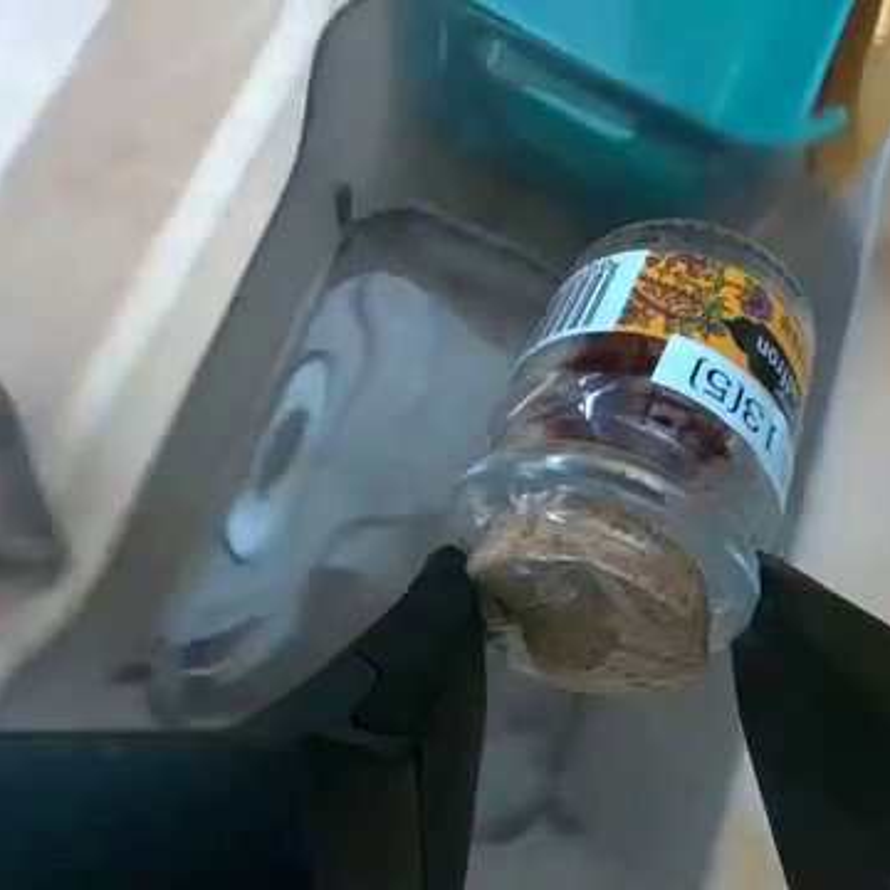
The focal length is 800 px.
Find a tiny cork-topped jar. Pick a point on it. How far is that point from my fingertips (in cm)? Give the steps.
Where the fingertips would meet: at (588, 592), depth ≈ 11.0 cm
Tiny cork-topped jar: at (651, 441), depth ≈ 8.8 cm
Ahead = object depth - fingertip depth = 8.8 - 11.0 = -2.2 cm
Right of the fingertips ≈ 0.5 cm
Down from the fingertips ≈ -2.0 cm
Distance = √(ahead² + right² + down²) = √((-2.2)² + 0.5² + (-2.0)²) = 3.0 cm
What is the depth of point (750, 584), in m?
0.09
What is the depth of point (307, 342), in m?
0.25
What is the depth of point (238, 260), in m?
0.25
